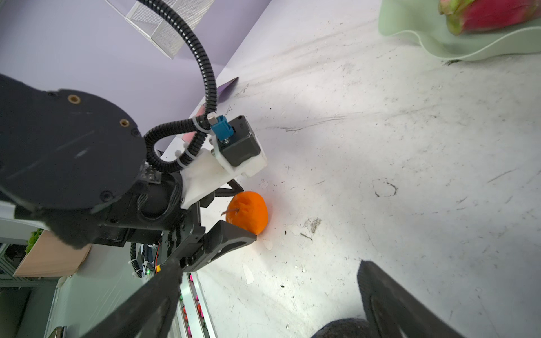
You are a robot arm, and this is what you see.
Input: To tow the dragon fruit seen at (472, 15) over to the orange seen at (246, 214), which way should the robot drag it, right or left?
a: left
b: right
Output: a: left
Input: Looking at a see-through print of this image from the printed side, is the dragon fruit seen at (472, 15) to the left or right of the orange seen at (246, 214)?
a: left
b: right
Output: b: right
